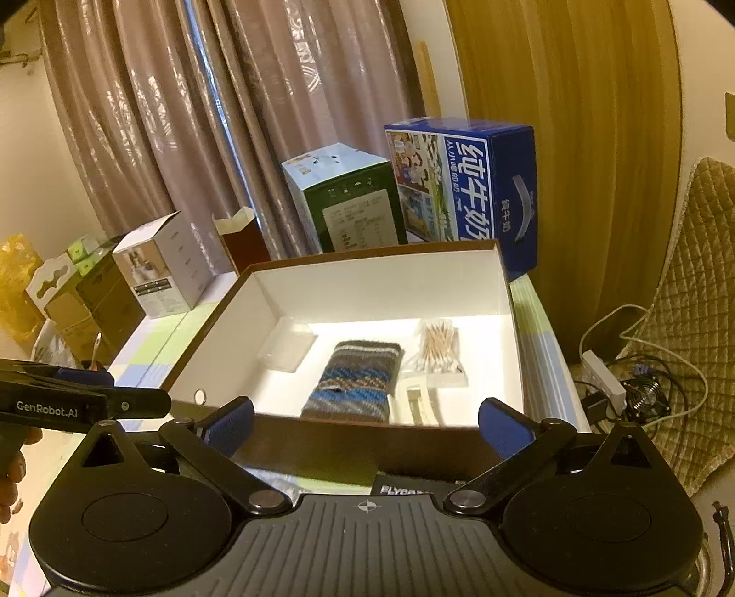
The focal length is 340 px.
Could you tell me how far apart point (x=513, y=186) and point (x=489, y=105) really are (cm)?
Roughly 19.4 cm
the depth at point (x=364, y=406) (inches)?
Roughly 14.0 in
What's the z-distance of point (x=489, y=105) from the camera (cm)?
Roughly 47.0 cm
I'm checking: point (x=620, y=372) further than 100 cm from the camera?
No
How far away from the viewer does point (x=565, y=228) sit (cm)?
Roughly 59.3 cm
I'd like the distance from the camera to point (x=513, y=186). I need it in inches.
Roughly 15.9 in
